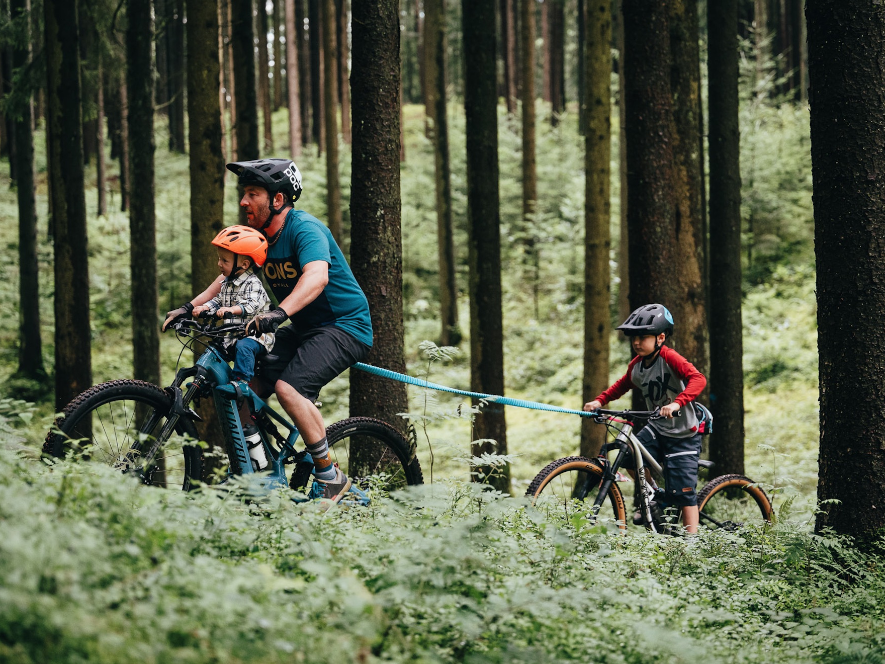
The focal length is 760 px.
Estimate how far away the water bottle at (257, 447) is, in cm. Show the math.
Edge pixels: (249, 424), (262, 470)
Real size ≈ 32.0 cm
Size in pixels = √((262 − 249)² + (470 − 424)²) = 48 px
Distance = focal length × real size / size in pixels = 760 × 32.0 / 48 = 506.7 cm
